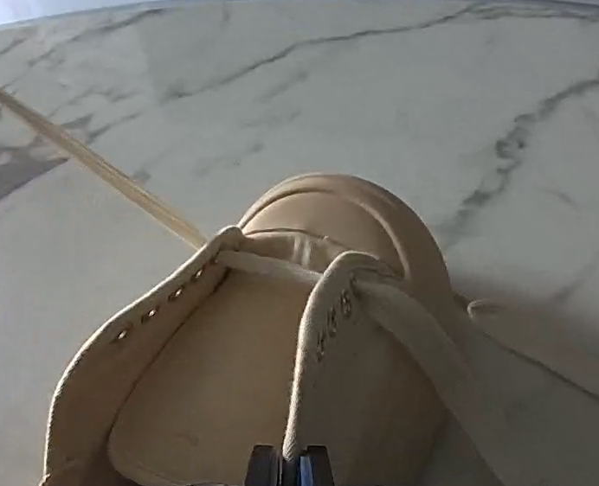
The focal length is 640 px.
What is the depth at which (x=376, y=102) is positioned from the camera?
0.417m

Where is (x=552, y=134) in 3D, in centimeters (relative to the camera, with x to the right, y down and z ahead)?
(15.0, -6.7, 36.2)

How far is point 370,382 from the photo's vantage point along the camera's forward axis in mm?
187

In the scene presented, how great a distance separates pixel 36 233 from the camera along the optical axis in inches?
15.31

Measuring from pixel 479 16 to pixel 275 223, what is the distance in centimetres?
33.0

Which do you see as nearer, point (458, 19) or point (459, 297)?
point (459, 297)

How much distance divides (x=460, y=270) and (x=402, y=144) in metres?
0.107

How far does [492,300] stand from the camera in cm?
28.1

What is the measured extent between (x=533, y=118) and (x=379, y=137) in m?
0.097

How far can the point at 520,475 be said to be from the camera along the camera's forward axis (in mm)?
220

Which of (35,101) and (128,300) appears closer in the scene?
(128,300)

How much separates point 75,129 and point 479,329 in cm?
34.8

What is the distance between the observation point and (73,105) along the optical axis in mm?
508

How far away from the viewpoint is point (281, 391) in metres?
0.180

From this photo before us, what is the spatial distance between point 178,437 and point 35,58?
0.567 m

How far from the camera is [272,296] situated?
0.203m

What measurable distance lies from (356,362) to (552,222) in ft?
0.573

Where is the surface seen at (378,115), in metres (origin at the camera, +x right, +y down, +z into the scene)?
(0.050, -0.082, 0.406)

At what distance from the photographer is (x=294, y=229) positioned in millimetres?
251

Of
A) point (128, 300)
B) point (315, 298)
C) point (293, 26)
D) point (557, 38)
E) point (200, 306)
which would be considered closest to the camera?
point (315, 298)

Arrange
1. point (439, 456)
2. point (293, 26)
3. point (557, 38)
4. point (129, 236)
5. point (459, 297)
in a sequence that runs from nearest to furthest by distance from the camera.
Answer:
point (439, 456) < point (459, 297) < point (129, 236) < point (557, 38) < point (293, 26)

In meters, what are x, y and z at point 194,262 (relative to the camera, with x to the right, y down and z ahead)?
(-0.031, 0.006, 0.193)
